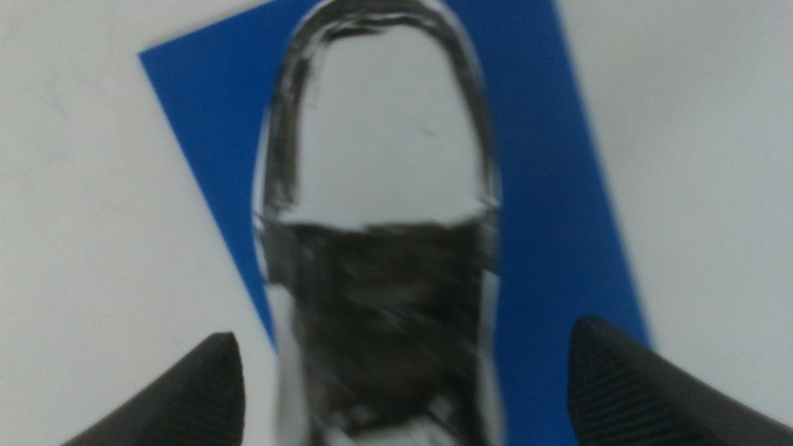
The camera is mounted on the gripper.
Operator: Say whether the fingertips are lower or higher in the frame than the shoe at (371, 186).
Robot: lower
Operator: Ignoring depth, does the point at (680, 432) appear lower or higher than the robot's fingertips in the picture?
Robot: lower
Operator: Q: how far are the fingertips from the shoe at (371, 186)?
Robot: around 4.3cm
